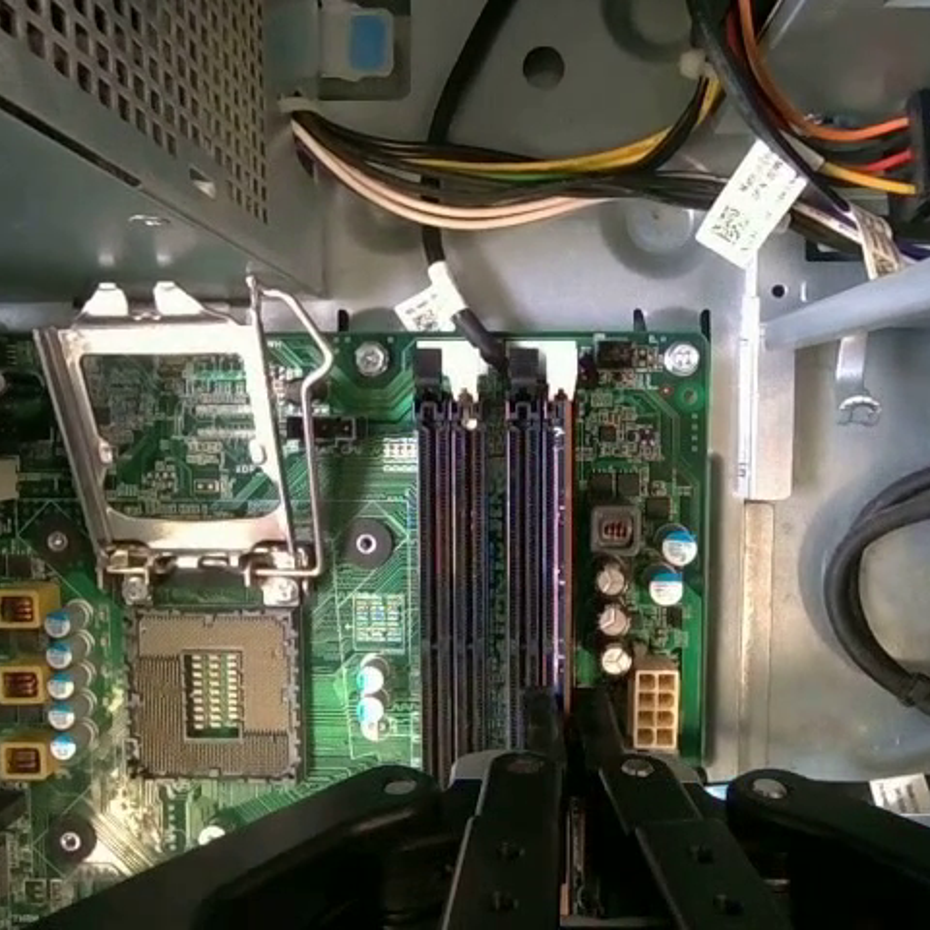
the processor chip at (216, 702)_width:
4 cm.
